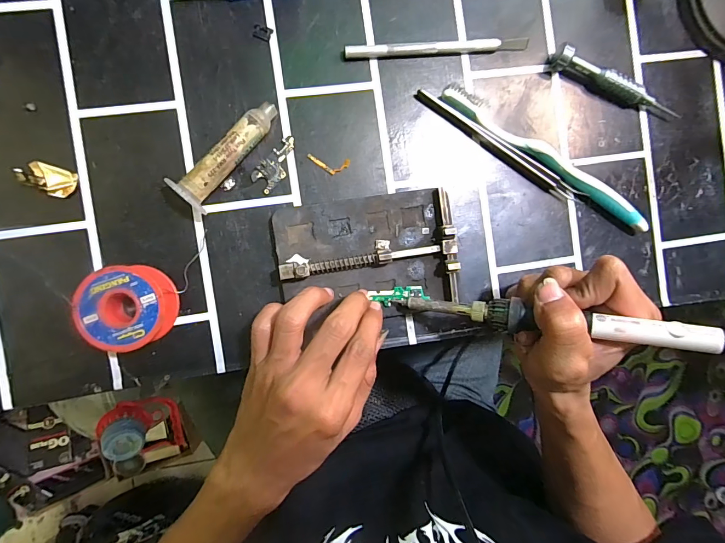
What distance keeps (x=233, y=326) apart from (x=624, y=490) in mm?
347

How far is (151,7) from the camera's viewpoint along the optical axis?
0.266m

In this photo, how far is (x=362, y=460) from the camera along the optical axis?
36.5 centimetres

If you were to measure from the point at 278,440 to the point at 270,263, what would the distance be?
0.391ft

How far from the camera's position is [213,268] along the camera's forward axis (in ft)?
0.894

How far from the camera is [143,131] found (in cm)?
26.4

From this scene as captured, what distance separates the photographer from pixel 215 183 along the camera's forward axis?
10.12 inches

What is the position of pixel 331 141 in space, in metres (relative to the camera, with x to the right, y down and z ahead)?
(-0.023, -0.096, 0.280)

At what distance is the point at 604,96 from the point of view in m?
0.296

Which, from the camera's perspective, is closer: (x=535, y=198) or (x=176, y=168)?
(x=176, y=168)

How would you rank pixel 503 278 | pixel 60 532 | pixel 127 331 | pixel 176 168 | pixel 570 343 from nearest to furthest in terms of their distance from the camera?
pixel 570 343 < pixel 127 331 < pixel 176 168 < pixel 503 278 < pixel 60 532

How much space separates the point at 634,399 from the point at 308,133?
1330 mm

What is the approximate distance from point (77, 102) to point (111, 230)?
0.295 ft

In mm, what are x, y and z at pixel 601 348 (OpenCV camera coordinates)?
(139, 45, 221)

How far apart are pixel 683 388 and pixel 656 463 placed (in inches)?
9.87

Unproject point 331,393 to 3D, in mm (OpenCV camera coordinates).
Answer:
(-19, 72, 225)

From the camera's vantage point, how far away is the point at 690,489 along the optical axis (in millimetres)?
1193

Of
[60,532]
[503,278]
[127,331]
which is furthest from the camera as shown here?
[60,532]

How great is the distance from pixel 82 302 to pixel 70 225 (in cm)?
6.0

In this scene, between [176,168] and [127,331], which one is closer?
[127,331]

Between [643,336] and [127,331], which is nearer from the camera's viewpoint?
[643,336]

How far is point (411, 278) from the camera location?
28.0 centimetres

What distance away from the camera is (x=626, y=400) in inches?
45.78
